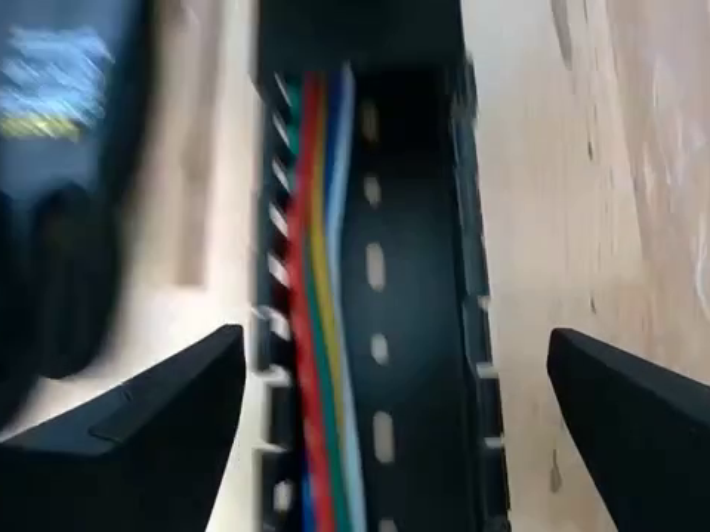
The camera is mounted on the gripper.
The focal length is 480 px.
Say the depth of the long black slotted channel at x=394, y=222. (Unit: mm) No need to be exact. 139
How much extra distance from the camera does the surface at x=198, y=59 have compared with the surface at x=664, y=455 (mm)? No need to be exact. 103
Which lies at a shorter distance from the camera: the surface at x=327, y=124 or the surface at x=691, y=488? surface at x=691, y=488
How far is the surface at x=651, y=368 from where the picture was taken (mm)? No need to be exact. 83
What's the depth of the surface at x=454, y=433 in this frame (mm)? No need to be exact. 125
